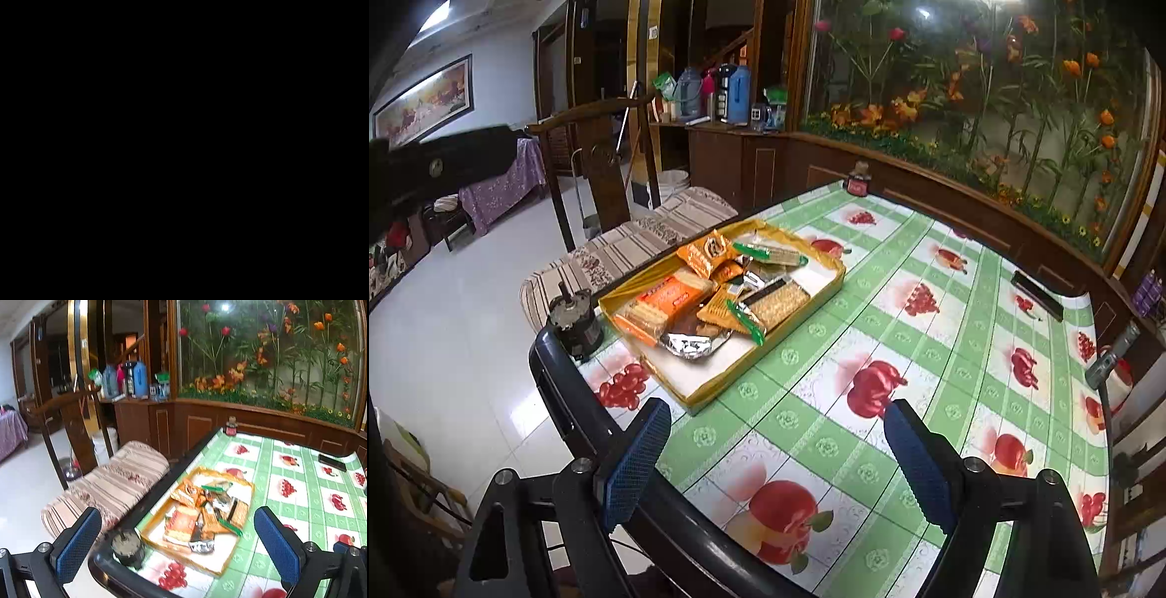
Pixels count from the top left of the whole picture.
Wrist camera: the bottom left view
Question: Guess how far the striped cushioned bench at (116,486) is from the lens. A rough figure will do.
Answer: 0.81 meters

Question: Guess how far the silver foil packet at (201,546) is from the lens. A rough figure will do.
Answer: 0.32 meters

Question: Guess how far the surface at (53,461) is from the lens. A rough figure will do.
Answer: 0.73 meters

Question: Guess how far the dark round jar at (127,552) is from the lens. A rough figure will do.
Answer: 0.28 meters

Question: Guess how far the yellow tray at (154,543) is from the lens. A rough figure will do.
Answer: 0.31 meters

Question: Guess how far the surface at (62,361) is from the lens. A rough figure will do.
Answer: 3.19 meters

